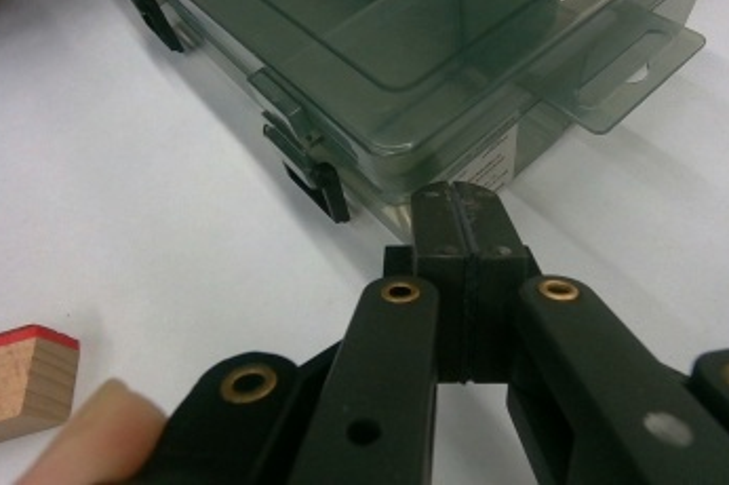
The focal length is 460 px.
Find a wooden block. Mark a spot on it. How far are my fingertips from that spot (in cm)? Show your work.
Where the fingertips would meet: pixel (454, 258), depth ≈ 11.2 cm
Wooden block: pixel (24, 357), depth ≈ 11.5 cm
Ahead = object depth − fingertip depth = 11.5 − 11.2 = 0.3 cm
Right of the fingertips ≈ -10.8 cm
Down from the fingertips ≈ 2.5 cm
Straight-line distance = √(ahead² + right² + down²) = √(0.3² + (-10.8)² + 2.5²) = 11.1 cm
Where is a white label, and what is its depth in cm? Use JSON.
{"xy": [489, 171], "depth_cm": 12.0}
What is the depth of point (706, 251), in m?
0.121
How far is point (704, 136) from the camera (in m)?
0.139
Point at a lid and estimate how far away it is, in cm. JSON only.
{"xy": [395, 49], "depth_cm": 10.8}
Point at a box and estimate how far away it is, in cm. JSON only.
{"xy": [418, 79], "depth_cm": 10.1}
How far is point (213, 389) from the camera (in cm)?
6.1
